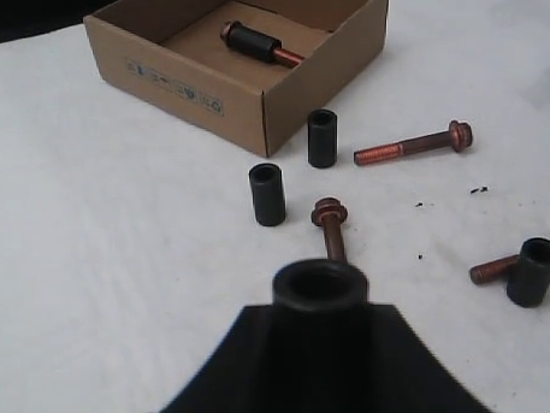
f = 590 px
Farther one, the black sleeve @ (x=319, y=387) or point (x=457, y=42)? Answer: Probably point (x=457, y=42).
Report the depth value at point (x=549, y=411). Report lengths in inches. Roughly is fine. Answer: I'd estimate 10 in.
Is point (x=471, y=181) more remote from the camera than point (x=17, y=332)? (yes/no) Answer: yes
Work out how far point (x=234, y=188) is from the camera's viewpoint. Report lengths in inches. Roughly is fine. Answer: 14 in, roughly.
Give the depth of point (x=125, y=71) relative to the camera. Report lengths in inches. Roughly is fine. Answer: It's 16 in away.
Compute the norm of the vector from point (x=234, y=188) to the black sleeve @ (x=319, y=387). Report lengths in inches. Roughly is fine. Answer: Around 10 in.
